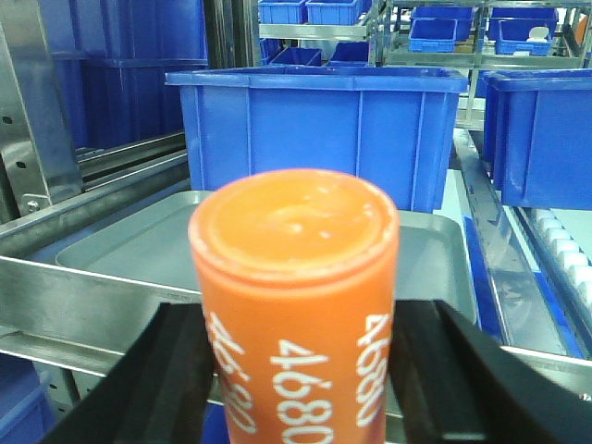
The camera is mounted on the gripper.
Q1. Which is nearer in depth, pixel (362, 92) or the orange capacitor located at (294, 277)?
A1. orange capacitor located at (294, 277)

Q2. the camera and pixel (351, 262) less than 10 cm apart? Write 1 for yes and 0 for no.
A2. 1

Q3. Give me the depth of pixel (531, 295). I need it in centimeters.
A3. 35.0

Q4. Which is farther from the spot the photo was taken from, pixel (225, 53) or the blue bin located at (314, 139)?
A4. pixel (225, 53)

